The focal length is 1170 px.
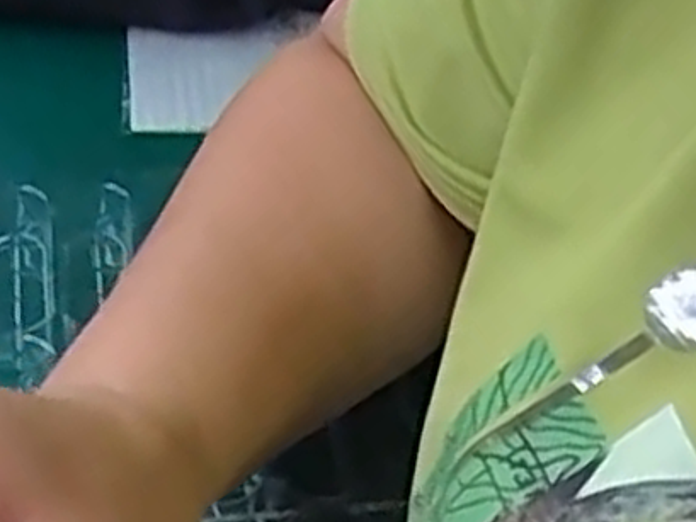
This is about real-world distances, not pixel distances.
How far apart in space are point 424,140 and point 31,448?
0.545 ft

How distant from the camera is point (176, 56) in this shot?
1.789ft

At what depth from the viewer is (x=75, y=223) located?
17.39 inches

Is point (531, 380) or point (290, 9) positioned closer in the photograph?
point (531, 380)

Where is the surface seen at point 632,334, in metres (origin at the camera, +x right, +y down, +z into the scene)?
(0.054, 0.014, 0.234)

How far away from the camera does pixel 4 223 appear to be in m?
0.454

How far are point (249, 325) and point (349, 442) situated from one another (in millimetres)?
104

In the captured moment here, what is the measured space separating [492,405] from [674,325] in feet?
0.142

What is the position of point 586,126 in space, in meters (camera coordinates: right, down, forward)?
(0.052, -0.030, 0.270)

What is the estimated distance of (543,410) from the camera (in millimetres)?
244

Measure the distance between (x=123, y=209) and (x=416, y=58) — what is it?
0.165m

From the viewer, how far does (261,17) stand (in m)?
0.567

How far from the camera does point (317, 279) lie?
0.308 m

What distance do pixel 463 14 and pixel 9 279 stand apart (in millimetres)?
212

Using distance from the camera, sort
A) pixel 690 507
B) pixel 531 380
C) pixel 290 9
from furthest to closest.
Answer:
pixel 290 9
pixel 531 380
pixel 690 507

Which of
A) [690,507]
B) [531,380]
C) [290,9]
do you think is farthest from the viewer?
[290,9]

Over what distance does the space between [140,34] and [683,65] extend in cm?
35.1

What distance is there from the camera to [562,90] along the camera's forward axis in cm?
27.0

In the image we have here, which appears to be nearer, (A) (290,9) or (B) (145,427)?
(B) (145,427)

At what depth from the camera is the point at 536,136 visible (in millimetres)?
279

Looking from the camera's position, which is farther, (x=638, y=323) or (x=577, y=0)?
(x=577, y=0)

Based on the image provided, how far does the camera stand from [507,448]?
9.78 inches

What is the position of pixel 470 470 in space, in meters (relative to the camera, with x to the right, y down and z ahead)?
(0.026, 0.045, 0.254)
